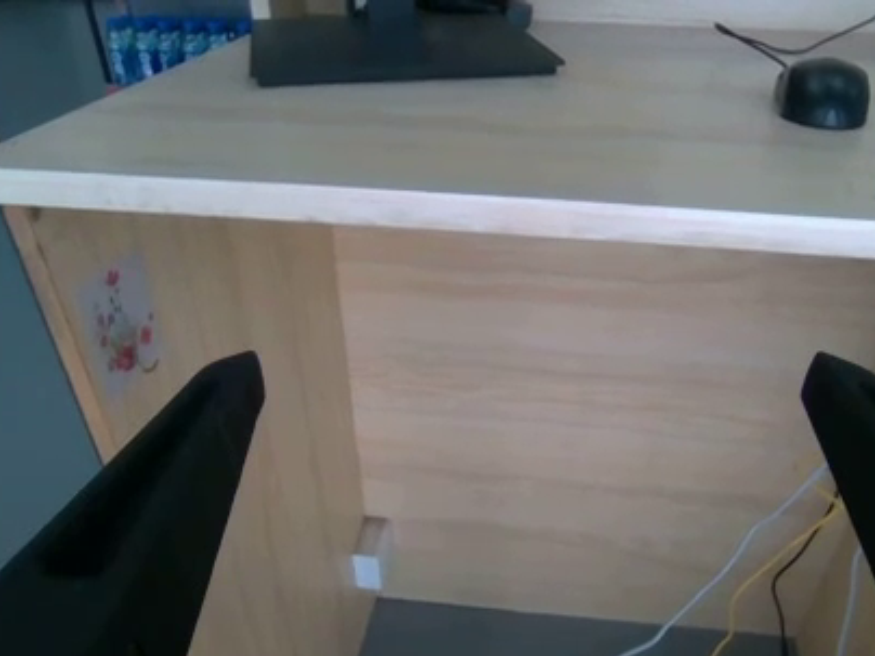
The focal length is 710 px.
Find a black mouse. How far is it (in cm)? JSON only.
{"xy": [821, 85], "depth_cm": 41.8}
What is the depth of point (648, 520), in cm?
105.1
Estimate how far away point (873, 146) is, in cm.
39.8
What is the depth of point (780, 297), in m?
0.809
